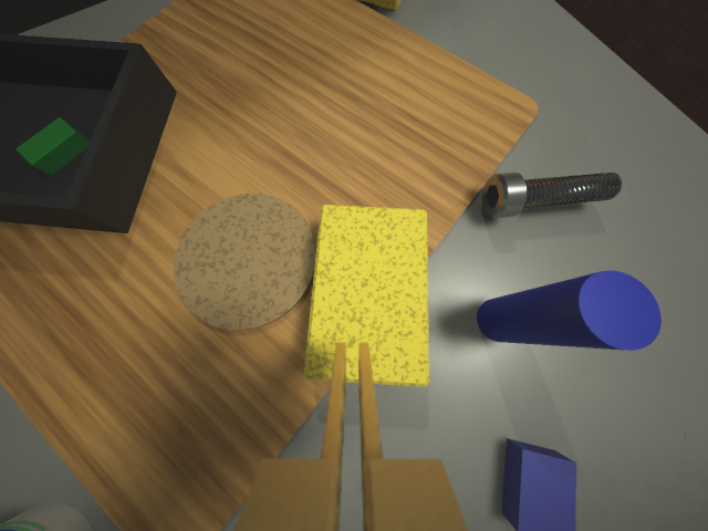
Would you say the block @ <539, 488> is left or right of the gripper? right
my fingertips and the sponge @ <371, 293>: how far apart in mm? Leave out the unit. 53
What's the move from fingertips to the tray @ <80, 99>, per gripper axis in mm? 238 left, then 162 up, then 148 forward
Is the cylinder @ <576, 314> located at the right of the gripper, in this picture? yes
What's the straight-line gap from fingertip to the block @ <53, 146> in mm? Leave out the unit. 279
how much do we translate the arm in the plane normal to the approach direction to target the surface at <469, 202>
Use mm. 91 right, then 71 up
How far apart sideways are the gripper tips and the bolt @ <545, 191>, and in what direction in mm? 132 right
